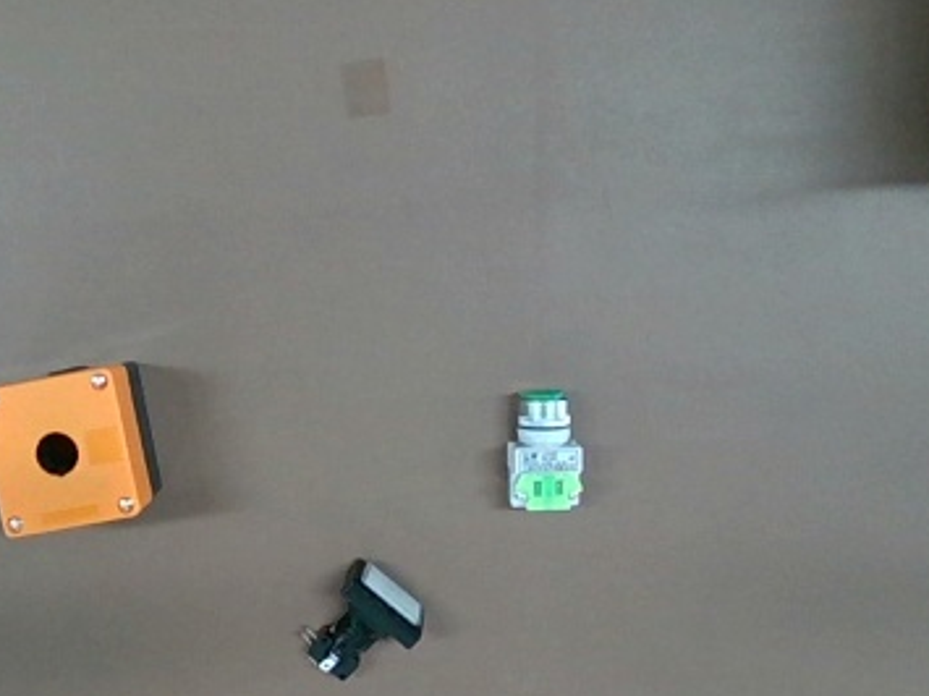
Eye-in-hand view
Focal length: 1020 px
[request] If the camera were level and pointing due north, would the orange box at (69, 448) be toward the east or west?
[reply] west
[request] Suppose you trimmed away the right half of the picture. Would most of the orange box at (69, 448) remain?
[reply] yes
